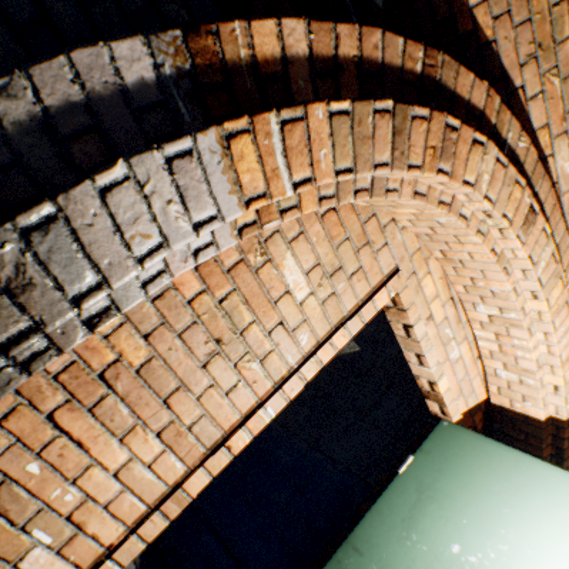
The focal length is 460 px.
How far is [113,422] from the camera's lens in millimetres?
1619

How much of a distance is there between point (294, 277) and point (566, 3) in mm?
1685

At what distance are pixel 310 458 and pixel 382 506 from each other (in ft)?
3.54

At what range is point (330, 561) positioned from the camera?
2.38 meters

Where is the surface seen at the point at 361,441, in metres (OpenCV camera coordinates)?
(0.60, 1.22, 3.39)

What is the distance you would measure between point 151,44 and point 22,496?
140cm

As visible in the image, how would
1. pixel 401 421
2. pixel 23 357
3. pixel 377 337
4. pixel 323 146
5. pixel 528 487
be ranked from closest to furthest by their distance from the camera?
pixel 23 357 < pixel 323 146 < pixel 528 487 < pixel 401 421 < pixel 377 337

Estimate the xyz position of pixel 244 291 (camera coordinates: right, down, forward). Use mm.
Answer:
(-153, 35, 1844)

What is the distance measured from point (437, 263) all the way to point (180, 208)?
173 centimetres

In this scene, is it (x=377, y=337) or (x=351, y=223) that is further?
(x=377, y=337)

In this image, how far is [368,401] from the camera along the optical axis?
12.1 ft

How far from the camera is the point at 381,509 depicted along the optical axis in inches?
97.8

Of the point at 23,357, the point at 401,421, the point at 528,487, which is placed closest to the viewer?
the point at 23,357

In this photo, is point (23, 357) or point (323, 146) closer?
point (23, 357)

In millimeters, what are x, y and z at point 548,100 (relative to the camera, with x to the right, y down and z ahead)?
(1261, -867, 2170)

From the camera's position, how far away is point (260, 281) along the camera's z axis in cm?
188

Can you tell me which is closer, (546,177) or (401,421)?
(546,177)

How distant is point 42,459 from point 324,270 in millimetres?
1284

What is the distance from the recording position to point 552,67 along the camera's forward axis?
2116 millimetres

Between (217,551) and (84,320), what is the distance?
2.78 meters

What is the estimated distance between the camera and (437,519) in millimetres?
2274

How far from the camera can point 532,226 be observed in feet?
6.71

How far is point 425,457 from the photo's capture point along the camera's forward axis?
2.62 m
